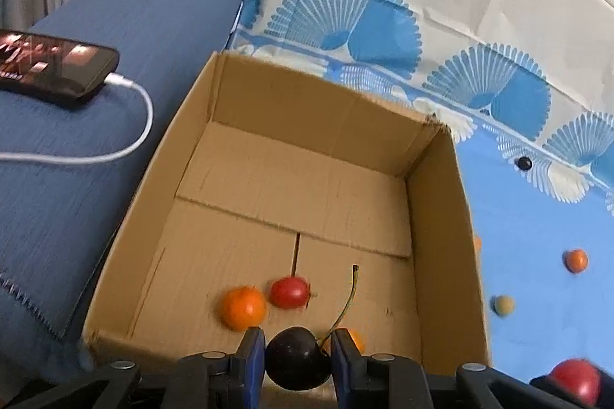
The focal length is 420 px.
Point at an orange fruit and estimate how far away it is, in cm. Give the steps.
Position in the image: (244, 308)
Edges: (220, 308), (265, 308)
Size in the image = 265 − 220 = 45 px
True size ≈ 3.7 cm
Depth = focal length × true size ÷ size in the image = 420 × 3.7 ÷ 45 = 34.5 cm
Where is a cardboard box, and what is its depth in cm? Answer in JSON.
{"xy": [275, 169], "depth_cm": 48.0}
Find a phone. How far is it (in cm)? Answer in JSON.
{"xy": [57, 70], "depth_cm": 27.6}
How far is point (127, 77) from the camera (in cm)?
33.5
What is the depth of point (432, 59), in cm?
66.7
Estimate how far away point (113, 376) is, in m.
0.09
